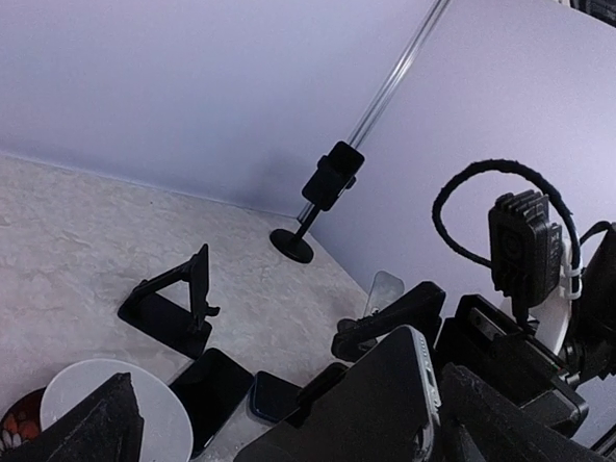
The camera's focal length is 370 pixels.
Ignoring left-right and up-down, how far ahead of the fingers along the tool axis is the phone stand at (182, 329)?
0.266 meters along the approach axis.
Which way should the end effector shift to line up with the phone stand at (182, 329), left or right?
Left, no doubt.
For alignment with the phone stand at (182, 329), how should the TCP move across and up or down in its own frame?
Go 0.128 meters left and 0.236 meters down.
